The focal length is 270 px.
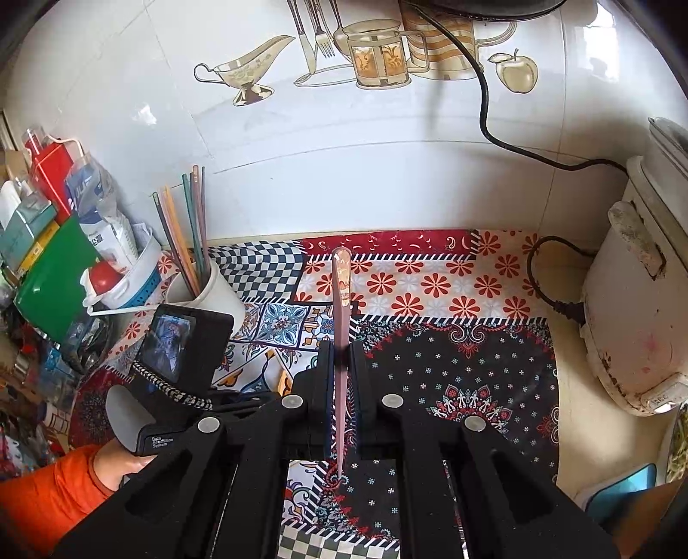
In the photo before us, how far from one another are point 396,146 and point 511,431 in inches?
13.04

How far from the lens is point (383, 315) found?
12.97 inches

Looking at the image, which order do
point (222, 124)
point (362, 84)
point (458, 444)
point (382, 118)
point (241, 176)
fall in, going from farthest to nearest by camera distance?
point (241, 176) → point (222, 124) → point (382, 118) → point (362, 84) → point (458, 444)

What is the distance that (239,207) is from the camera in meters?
0.387

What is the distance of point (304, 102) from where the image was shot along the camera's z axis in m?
0.239

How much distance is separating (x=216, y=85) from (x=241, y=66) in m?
0.043

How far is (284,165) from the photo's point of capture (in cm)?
31.3

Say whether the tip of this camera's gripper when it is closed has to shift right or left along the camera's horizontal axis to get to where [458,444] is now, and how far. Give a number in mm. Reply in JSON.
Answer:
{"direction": "right", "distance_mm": 34}

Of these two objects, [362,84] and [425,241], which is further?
[425,241]

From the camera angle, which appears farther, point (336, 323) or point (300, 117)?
point (300, 117)

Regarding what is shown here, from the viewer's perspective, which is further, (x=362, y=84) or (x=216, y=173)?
(x=216, y=173)

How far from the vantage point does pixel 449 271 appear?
1.136 ft

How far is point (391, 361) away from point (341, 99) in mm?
294

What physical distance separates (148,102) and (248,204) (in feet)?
0.788

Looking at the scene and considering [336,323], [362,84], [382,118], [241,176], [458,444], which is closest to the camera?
[458,444]

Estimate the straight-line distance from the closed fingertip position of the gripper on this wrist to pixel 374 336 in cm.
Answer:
19.3

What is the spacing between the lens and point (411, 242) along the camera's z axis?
0.347 meters

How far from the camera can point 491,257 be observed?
32.8 centimetres

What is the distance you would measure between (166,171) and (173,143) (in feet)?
0.209

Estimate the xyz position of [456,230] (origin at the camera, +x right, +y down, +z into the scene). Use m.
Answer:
(0.157, -0.070, 0.319)

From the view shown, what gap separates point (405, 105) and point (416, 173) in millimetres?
84

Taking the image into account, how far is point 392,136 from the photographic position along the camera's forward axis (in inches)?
9.93

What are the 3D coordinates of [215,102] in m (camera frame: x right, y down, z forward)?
(-0.149, -0.225, 0.247)

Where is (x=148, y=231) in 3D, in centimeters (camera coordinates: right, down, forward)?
(-39.0, -10.9, 44.7)

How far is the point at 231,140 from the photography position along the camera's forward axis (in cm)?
29.2

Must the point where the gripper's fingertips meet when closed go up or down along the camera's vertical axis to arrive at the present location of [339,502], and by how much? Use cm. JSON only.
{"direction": "down", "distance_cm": 18.3}

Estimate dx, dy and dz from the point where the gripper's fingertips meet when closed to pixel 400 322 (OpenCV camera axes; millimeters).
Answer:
(77, 11, 187)
